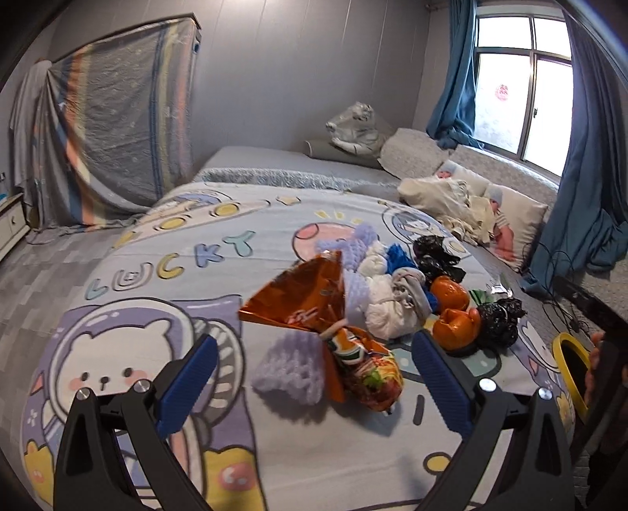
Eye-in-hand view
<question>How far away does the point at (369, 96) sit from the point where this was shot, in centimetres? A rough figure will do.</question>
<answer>194 cm</answer>
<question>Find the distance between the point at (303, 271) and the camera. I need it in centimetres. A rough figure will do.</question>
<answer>16 cm</answer>
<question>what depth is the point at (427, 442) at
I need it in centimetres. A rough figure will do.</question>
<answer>14 cm</answer>
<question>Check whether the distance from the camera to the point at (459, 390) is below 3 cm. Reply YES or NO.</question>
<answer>NO</answer>
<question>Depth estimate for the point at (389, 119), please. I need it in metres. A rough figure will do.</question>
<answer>2.12 m</answer>
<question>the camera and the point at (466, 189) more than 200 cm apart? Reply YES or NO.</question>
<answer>NO</answer>
